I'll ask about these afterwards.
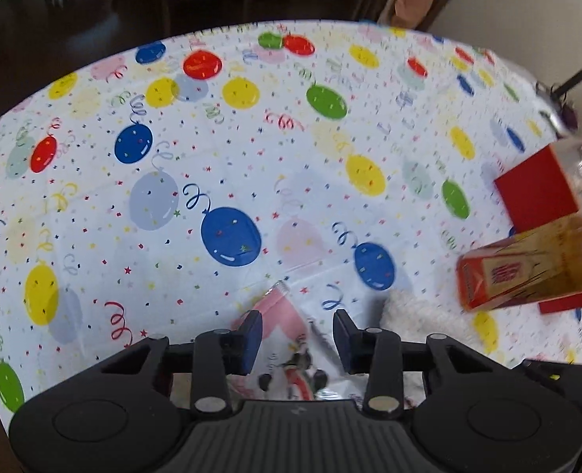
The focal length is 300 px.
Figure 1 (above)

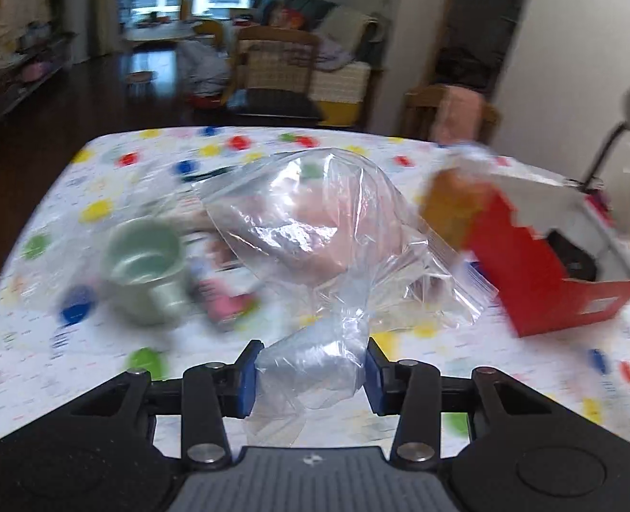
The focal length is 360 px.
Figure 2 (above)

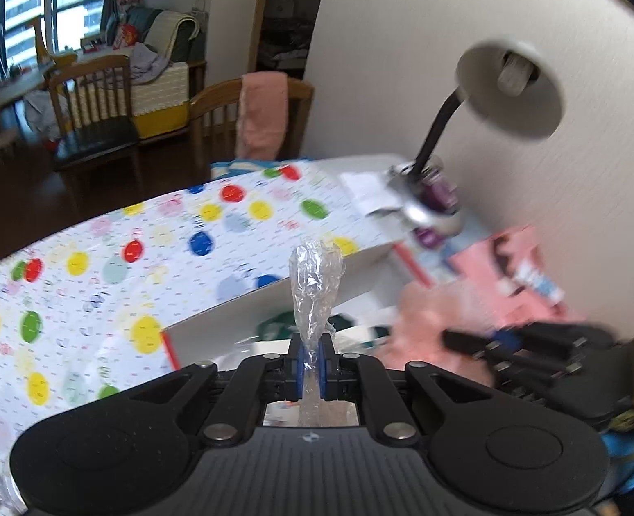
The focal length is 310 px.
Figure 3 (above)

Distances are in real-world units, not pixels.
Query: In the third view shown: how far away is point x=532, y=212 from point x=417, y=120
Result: about 36.1 centimetres
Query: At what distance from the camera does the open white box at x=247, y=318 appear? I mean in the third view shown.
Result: about 30.0 centimetres
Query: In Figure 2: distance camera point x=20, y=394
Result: about 22.6 centimetres
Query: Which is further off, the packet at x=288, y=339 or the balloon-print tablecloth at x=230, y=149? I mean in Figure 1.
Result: the balloon-print tablecloth
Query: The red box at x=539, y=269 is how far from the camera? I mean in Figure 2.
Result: about 35.4 centimetres
